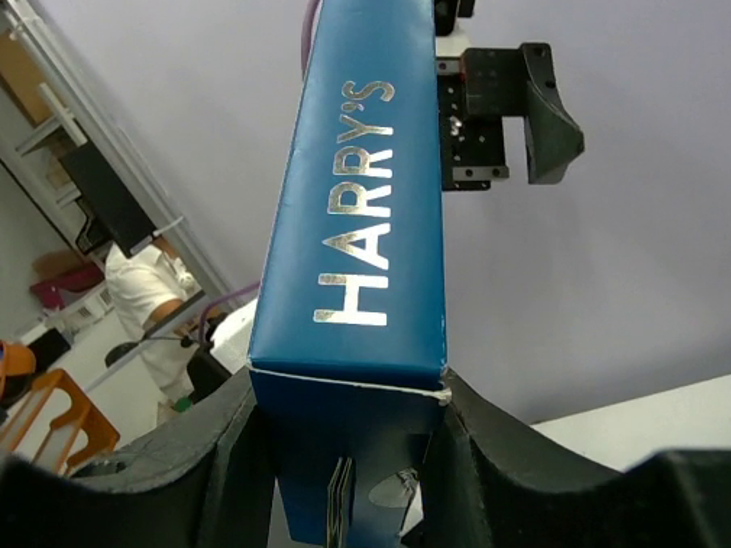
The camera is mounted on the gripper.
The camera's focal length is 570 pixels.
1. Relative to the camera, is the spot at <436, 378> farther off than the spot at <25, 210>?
No
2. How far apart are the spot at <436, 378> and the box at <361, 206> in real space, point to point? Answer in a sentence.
The estimated distance from the box at <361, 206> to the spot at <436, 378> is 40 mm.
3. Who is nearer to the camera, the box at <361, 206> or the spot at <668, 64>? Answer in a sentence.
Out of the box at <361, 206> and the spot at <668, 64>, closest to the camera is the box at <361, 206>.
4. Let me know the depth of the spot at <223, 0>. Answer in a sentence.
The depth of the spot at <223, 0> is 712 mm.
